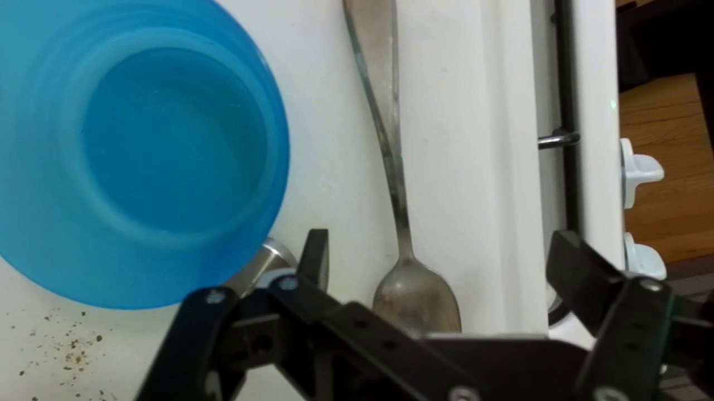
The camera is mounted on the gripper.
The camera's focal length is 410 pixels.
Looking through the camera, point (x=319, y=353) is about 0.095 meters away.
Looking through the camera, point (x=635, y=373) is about 0.074 meters away.
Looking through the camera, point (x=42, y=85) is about 0.171 meters away.
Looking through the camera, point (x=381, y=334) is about 0.088 meters away.
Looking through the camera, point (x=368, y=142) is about 0.189 meters away.
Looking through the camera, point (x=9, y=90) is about 0.168 meters away.
